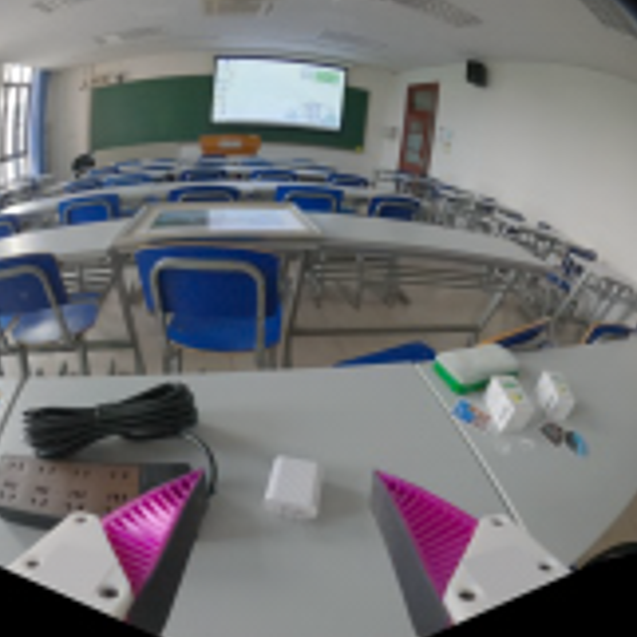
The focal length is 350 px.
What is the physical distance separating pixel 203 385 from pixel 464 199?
4434 millimetres

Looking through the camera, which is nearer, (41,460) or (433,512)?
(433,512)

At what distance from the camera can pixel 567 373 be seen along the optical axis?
574 mm

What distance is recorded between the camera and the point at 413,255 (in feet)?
3.781

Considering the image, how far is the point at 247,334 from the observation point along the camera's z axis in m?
1.107

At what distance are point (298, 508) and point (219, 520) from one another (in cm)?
7.5

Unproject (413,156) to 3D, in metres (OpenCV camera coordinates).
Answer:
(1.820, -3.075, 5.856)

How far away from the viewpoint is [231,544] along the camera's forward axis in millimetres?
248

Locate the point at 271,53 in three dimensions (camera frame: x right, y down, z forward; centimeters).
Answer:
(-75.3, -499.7, 496.0)

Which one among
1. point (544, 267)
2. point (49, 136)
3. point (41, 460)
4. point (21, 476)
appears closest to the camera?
point (21, 476)

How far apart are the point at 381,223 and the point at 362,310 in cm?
107.3

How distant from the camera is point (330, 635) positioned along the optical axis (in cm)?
18.2

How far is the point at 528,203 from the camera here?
11.651 ft

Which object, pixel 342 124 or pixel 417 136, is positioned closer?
pixel 417 136

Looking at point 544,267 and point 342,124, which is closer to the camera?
point 544,267

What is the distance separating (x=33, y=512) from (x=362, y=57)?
7168mm

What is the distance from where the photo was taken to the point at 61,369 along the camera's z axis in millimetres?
1364

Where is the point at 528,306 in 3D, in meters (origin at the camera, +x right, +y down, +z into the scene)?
(2.186, -0.167, 3.121)

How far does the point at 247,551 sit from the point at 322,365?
5.279 feet

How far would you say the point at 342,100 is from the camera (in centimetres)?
590.6

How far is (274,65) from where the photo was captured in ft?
16.958

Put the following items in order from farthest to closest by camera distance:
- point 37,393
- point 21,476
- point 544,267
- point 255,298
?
point 544,267
point 255,298
point 37,393
point 21,476

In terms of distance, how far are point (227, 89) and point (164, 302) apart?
6161mm
